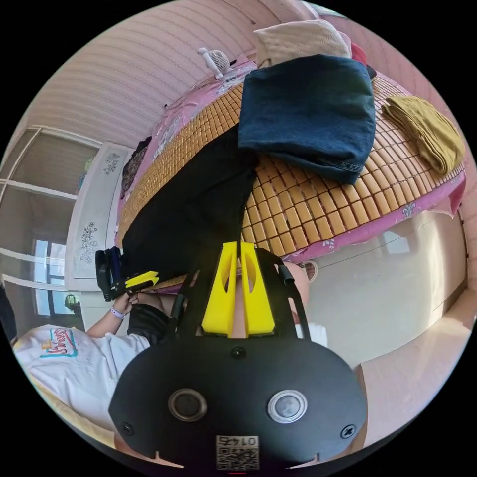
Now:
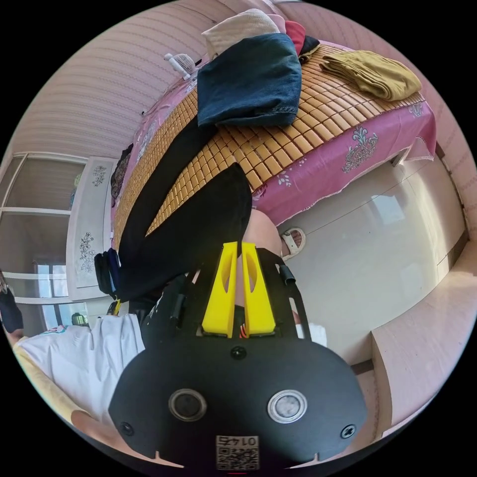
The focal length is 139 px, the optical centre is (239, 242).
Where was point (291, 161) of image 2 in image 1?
[345, 229]
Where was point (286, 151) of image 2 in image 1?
[341, 215]
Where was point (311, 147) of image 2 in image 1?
[367, 219]
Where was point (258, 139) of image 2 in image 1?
[310, 186]
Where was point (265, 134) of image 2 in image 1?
[319, 184]
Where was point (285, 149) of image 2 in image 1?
[341, 213]
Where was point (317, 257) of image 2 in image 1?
[326, 292]
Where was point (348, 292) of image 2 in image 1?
[348, 328]
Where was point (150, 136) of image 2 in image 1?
[172, 134]
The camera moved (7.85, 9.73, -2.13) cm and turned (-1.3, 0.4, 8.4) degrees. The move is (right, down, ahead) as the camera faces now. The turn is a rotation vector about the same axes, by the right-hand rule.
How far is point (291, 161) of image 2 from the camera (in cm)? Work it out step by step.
In image 1: (345, 229)
Lens distortion: too large to triangulate
Depth by eye ≈ 22.3 cm
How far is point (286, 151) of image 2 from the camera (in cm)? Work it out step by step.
In image 1: (341, 215)
Lens distortion: too large to triangulate
Depth by eye ≈ 22.5 cm
